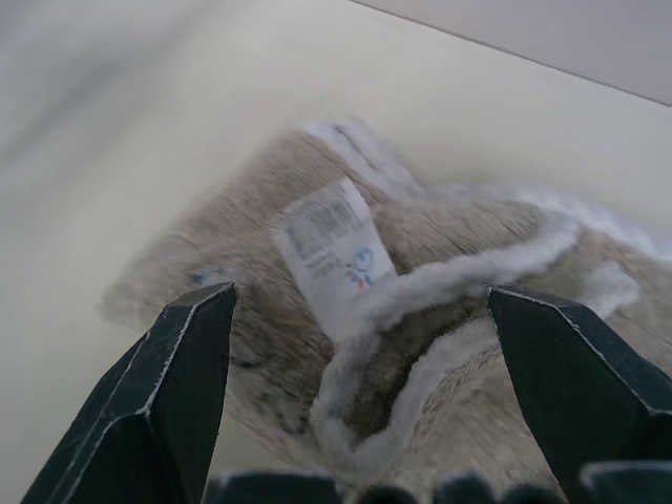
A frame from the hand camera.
Is the white tag at (330, 247) nearer than 20 centimeters to the camera or not? Answer yes or no.

yes

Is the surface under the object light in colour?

Yes, the surface is a pale, off-white colour.

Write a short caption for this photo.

An open gripper hovers over a crumpled fuzzy cloth on a pale surface.

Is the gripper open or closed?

The gripper is open, with a wide gap between its two dark fingers.

How far back from the lens is point (254, 324), in cm?

11.2

